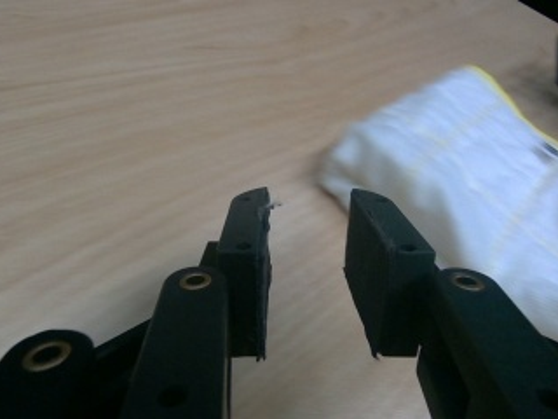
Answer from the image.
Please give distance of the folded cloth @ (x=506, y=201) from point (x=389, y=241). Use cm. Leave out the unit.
12.5
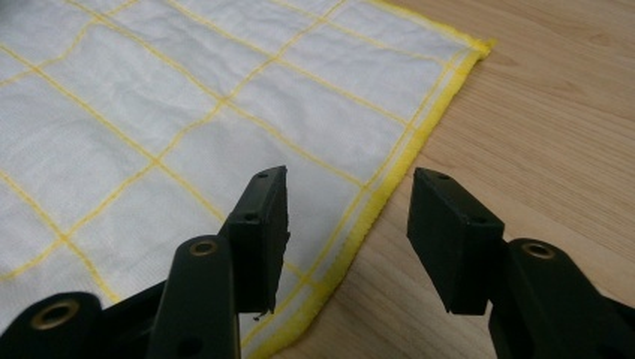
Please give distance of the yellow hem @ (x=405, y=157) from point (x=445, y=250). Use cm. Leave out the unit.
8.4
